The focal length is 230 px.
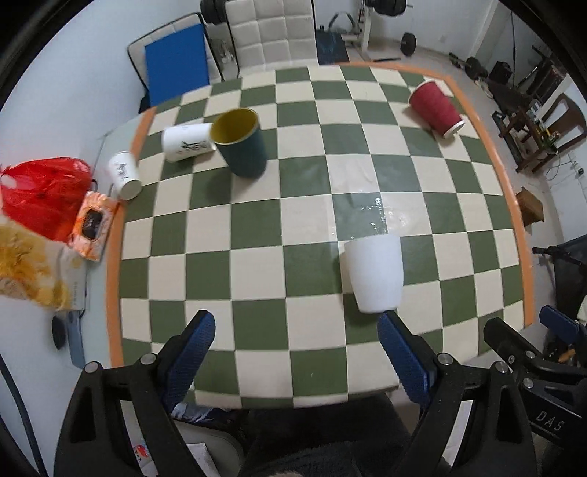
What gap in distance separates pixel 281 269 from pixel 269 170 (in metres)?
0.16

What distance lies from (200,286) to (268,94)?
0.40m

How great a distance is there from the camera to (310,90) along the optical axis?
1.270 ft

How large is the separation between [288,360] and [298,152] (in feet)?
1.05

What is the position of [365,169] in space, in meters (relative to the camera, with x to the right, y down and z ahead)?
(0.115, -0.128, 0.336)

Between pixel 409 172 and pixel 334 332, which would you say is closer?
pixel 334 332

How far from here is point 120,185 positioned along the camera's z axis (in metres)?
0.31

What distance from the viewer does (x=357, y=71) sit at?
1.311 ft

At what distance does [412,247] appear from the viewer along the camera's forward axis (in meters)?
0.30

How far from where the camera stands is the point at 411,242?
1.004 ft

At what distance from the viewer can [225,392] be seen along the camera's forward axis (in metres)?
0.27

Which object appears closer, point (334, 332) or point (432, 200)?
point (334, 332)

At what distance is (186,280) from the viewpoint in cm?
31.6

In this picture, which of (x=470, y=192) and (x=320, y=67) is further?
(x=320, y=67)

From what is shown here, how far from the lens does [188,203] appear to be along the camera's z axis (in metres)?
0.34

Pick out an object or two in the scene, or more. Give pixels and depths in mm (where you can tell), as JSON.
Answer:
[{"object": "plain white cup", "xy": [374, 272], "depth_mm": 239}, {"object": "red bag", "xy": [40, 196]}, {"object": "red ribbed cup", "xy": [435, 108], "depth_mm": 302}, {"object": "dark teal cup", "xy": [240, 142], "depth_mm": 252}]

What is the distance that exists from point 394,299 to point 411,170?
9.03 inches

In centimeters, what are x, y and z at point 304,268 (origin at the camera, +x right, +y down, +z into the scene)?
(1.3, 2.7, 30.8)
